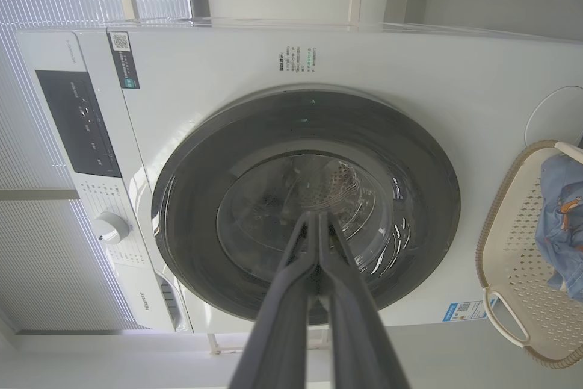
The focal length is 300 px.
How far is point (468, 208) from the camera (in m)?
0.477
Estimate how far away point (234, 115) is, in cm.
33.2
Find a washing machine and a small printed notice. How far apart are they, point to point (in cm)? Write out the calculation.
Washing machine: at (242, 123), depth ≈ 33.9 cm
Small printed notice: at (295, 56), depth ≈ 35.4 cm
Difference in the image plane ≈ 10.2 cm
Depth difference = 35.4 - 33.9 = 1.5 cm
Distance = √(difference in the image plane² + depth difference²) = √(10.2² + 1.5²) = 10.3 cm
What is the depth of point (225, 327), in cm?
60.3
